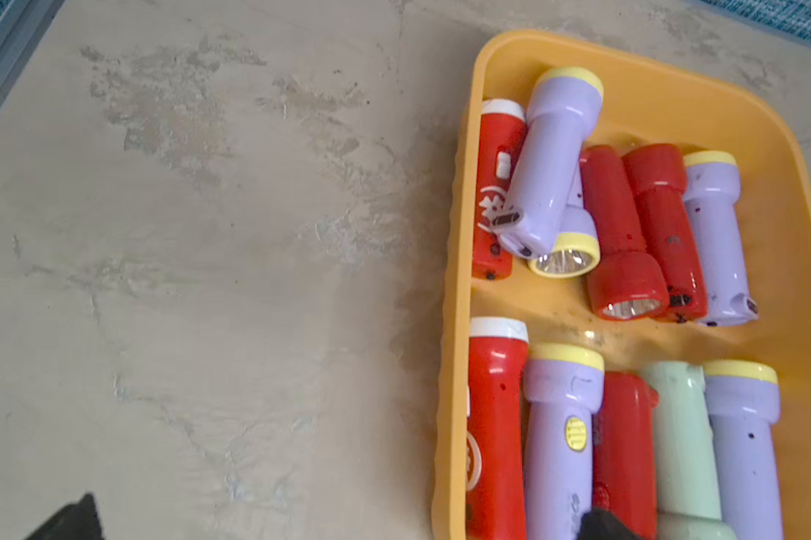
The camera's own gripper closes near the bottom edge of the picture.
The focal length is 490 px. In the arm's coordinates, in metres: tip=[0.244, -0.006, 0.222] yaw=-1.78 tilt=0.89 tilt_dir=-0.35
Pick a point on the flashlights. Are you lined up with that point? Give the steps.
Flashlights: pixel (497, 441)
Where the gripper would land if lowered straight down: (280, 505)
Offset right in the image ≈ 0.117 m
Offset up in the image ≈ 0.031 m
Image right, in the arm's axes = (cos(yaw), sin(yaw)) = (cos(-1.78), sin(-1.78)) = (-0.208, -0.978)
Image up, in the arm's axes = (-sin(yaw), cos(yaw)) = (0.978, -0.208)
Move = offset right × image right + offset up × image up = 0.117 × (-0.208, -0.978) + 0.031 × (0.978, -0.208) = (0.006, -0.121) m
Goal = tip + move = (0.244, -0.006) + (0.006, -0.121) = (0.250, -0.127) m
Length of the move = √(0.006² + (-0.121)²) = 0.121 m
Lined up (within 0.02 m)? 0.121 ≥ 0.02, so no
